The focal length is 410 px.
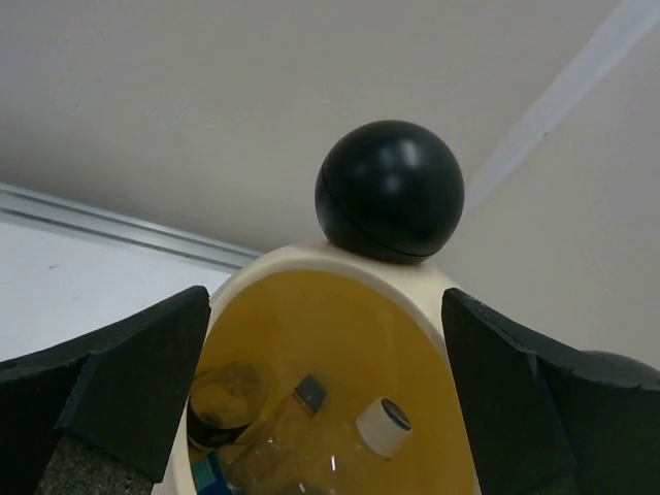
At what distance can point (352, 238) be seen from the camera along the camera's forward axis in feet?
0.61

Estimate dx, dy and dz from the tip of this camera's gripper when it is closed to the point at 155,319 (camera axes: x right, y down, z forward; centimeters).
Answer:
(-4.4, 0.1, -4.1)

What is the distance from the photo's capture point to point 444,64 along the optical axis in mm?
488

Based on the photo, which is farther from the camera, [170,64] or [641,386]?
[170,64]

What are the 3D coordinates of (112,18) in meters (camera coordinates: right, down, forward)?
(-0.230, -0.230, 0.406)

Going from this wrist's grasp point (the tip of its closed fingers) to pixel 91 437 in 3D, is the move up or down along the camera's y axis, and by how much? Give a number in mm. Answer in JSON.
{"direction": "down", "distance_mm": 20}

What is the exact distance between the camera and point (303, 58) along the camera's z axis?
0.46 m

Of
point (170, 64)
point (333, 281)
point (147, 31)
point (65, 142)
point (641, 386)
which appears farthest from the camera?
point (65, 142)

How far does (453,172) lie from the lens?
0.597 feet

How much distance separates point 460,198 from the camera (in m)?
0.19

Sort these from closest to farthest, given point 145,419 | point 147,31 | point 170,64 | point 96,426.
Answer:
1. point 96,426
2. point 145,419
3. point 147,31
4. point 170,64

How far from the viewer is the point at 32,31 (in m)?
0.41

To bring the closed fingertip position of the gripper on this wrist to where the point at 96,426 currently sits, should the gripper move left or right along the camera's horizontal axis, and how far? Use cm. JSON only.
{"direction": "left", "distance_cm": 4.4}

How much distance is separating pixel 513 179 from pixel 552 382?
57.1 centimetres

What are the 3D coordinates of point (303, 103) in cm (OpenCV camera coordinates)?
(-4.4, -17.5, 50.0)

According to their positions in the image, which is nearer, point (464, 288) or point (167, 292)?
point (167, 292)

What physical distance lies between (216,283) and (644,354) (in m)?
0.49

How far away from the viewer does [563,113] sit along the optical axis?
0.53 metres

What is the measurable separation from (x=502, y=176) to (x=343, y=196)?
49.4 cm

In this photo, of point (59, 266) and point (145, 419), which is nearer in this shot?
point (145, 419)

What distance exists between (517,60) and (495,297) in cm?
30.8

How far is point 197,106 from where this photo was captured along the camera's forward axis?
485 millimetres

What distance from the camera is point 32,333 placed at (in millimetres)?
402

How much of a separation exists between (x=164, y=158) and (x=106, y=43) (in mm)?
146

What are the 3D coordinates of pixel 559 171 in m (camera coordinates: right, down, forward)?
(0.284, -0.094, 0.518)

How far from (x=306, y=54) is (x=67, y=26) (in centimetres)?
24.4

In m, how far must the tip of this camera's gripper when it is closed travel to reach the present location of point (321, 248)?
0.05
